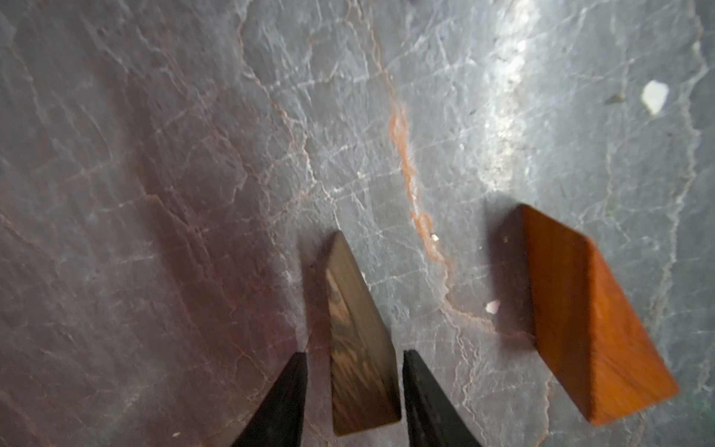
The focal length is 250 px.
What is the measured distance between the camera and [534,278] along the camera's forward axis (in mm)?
93

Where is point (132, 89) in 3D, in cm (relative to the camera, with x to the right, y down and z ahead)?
(-7.5, -4.2, 8.4)

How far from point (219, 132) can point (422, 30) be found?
0.236 feet

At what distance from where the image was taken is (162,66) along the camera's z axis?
81 mm

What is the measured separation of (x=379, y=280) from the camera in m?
0.102

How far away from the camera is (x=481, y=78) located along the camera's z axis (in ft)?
0.251

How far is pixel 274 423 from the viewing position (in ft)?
0.208

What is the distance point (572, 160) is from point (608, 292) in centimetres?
4.0

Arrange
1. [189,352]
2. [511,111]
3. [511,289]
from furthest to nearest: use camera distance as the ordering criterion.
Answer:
[189,352], [511,289], [511,111]

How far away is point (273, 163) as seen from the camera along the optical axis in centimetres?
8.9

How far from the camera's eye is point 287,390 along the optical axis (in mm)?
74

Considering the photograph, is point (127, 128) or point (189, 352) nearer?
point (127, 128)

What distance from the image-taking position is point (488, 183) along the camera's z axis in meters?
0.087

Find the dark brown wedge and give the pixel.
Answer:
(359, 348)

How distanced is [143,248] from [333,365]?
9.2cm

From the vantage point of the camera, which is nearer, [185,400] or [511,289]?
[511,289]

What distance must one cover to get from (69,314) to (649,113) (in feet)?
0.789

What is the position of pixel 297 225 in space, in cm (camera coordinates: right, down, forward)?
(-2.2, 0.1, 9.6)
